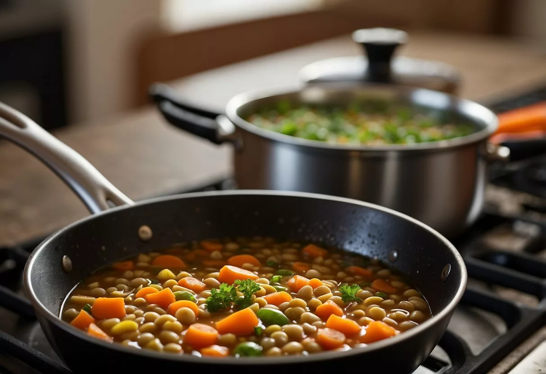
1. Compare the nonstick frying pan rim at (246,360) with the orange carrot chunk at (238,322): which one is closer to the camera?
the nonstick frying pan rim
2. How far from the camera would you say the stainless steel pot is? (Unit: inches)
around 33.8 inches
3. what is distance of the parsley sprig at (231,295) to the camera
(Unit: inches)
around 27.4 inches
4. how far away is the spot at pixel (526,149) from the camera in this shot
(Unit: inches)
around 37.1 inches
